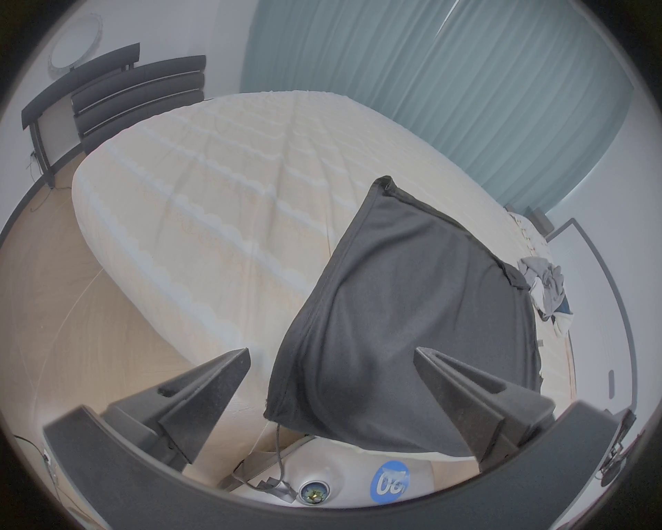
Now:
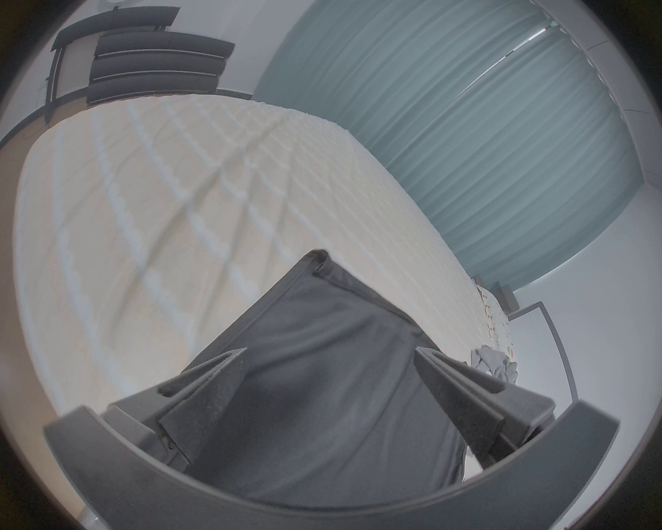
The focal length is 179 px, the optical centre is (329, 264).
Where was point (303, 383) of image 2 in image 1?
[408, 258]
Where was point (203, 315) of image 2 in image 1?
[330, 220]
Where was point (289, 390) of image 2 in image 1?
[401, 263]
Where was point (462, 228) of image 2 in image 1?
[481, 159]
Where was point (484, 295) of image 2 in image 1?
[518, 220]
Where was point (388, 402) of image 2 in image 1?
[466, 280]
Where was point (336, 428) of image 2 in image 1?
[440, 291]
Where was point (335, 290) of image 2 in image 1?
[401, 204]
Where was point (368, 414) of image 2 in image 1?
[456, 285]
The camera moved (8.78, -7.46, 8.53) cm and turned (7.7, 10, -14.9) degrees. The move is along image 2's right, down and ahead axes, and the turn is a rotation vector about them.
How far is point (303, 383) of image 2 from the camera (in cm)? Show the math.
Same point in image 1: (408, 258)
Lens distortion: too large to triangulate
Depth: about 16.2 cm
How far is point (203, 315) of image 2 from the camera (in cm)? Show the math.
Same point in image 1: (330, 220)
Lens distortion: too large to triangulate
Depth: about 14.0 cm
